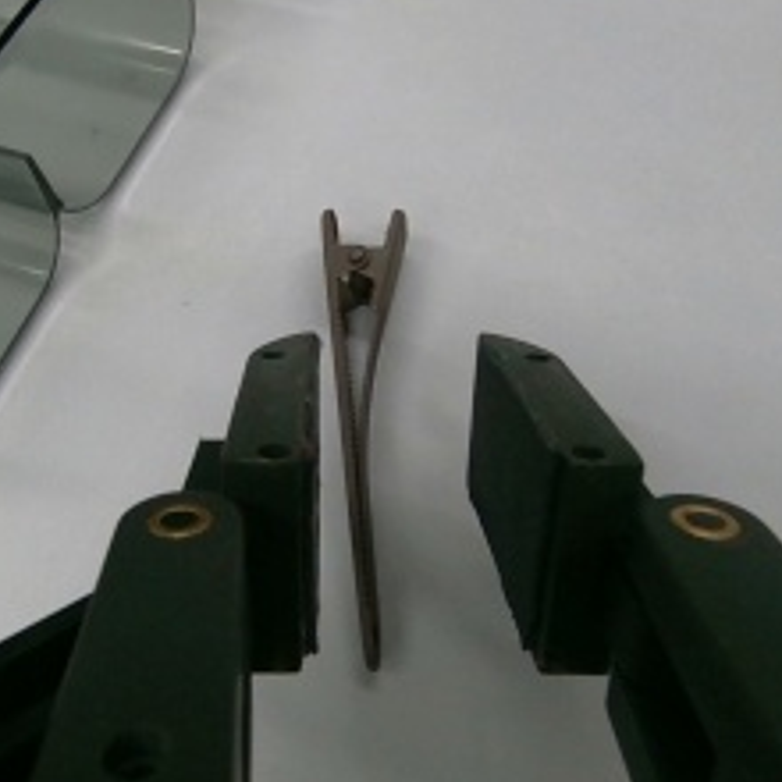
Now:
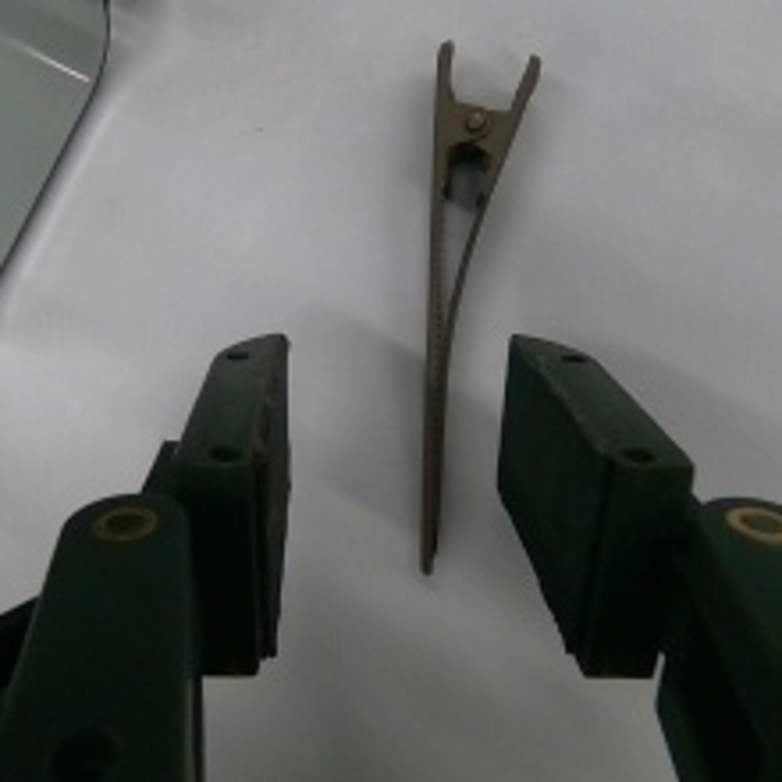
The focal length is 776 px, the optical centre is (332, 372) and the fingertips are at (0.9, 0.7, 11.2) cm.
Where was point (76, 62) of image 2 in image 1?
[30, 263]
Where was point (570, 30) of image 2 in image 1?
[429, 204]
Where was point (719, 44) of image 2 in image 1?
[550, 199]
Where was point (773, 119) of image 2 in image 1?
[608, 243]
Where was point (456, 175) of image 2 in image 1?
[354, 315]
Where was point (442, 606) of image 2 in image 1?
[390, 703]
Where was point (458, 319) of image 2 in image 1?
[370, 426]
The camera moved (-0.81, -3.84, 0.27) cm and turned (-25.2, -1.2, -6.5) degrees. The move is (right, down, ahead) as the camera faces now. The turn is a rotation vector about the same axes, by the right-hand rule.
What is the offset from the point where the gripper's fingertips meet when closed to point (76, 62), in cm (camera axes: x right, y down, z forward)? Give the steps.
In image 1: (30, 263)
Lens distortion: small
With the camera's turn undone = (30, 263) rotated by (25.2, 1.2, 6.5) degrees = (31, -175)
Shift in y = -175 - 62 = -237 px
Pixels from centre = -175 - 372 = -547 px
Depth = (focal length * move down - pixels from centre * move ahead) / shift = (776 * (-3.84) - (-547) * 0.27) / (-237) = (-2979.84 - (-147.69)) / (-237) = -2832.15 / (-237) = 12.0 cm
Right of the camera = (x - centre x) * depth / focal length = (76 - 332) * 12.0 / 776 = -4.0 cm
Down from the camera = (y - centre y) * depth / focal length = (62 - 372) * 12.0 / 776 = -4.8 cm
From the fingertips = (right, down, depth) - fingertips = (-4.0, -4.8, 12.0) - (0.9, 0.7, 11.2) = (-4.9, -5.5, 0.8) cm
Between the fingers? no
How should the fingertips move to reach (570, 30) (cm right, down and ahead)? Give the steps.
In image 1: (429, 204)
Lens distortion: small
With the camera's turn undone = (429, 204) rotated by (25.2, 1.2, 6.5) degrees = (515, -204)
Shift in y = -204 - 30 = -234 px
Pixels from centre = -204 - 372 = -576 px
Depth = (focal length * move down - pixels from centre * move ahead) / shift = (776 * (-3.84) - (-576) * 0.27) / (-234) = (-2979.84 - (-155.52)) / (-234) = -2824.32 / (-234) = 12.1 cm
Right of the camera = (x - centre x) * depth / focal length = (570 - 332) * 12.1 / 776 = 3.7 cm
Down from the camera = (y - centre y) * depth / focal length = (30 - 372) * 12.1 / 776 = -5.3 cm
From the fingertips = (right, down, depth) - fingertips = (3.7, -5.3, 12.1) - (0.9, 0.7, 11.2) = (2.8, -6.0, 0.9) cm
Between the fingers? no
